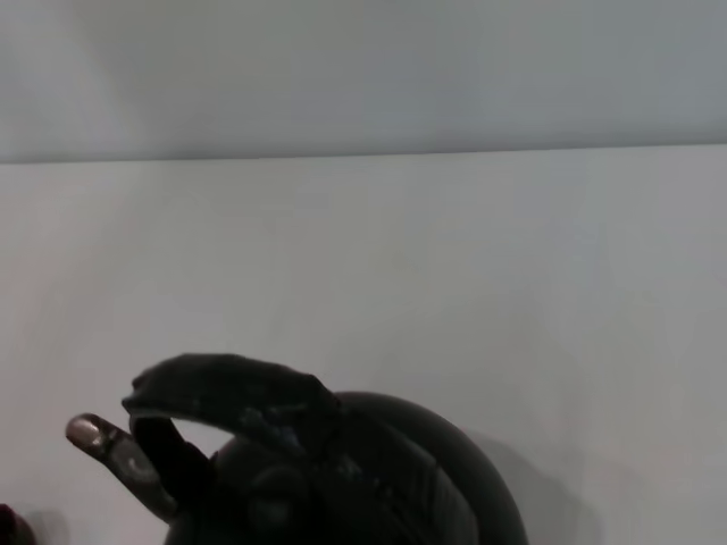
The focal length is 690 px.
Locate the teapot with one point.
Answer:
(397,476)

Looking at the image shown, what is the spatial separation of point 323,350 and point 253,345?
47 mm

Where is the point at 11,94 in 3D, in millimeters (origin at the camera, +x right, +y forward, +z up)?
(-311, 601, 155)

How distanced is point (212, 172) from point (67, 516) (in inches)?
11.14

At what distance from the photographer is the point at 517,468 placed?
1.014 feet

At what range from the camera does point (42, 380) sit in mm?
449

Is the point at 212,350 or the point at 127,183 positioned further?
the point at 127,183

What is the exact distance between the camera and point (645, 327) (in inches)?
13.26

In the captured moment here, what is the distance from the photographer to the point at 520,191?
0.429 meters

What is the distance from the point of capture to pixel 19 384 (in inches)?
17.85

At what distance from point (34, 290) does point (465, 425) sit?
35.7cm

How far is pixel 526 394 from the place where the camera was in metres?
0.332

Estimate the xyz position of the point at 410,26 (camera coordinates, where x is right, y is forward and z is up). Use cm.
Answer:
(2.4, 42.4, 15.2)

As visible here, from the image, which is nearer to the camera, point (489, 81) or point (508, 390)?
point (508, 390)

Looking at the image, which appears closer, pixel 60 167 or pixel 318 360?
pixel 318 360

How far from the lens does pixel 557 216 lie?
0.405m

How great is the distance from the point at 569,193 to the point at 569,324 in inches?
3.89

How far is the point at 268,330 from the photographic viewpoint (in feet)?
1.362

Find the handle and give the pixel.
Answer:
[233,392]
